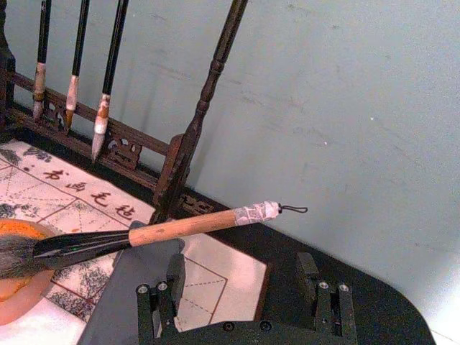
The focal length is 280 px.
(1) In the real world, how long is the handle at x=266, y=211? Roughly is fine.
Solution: 11 centimetres
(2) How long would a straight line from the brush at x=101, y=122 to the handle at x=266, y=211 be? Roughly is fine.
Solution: 21 centimetres
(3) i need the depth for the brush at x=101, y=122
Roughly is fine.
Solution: 30 centimetres
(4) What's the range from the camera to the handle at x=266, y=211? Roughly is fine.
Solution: 21 centimetres
